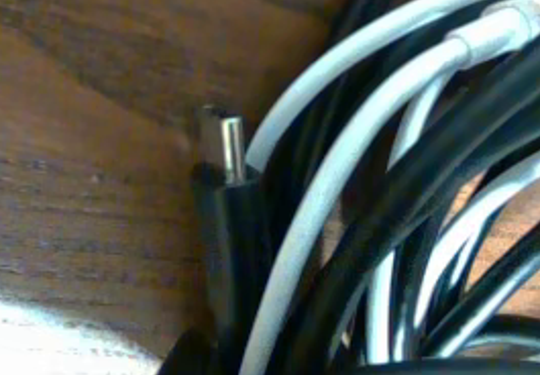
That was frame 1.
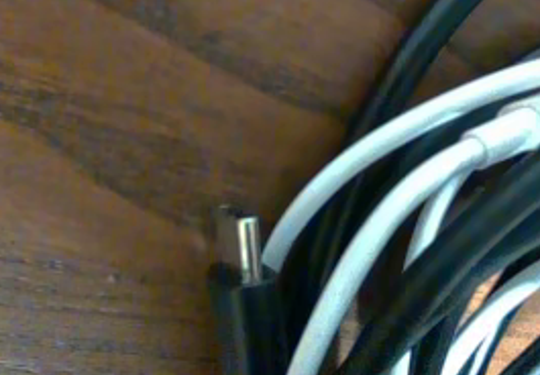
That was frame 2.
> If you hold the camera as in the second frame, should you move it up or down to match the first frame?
down
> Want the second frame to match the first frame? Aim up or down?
down
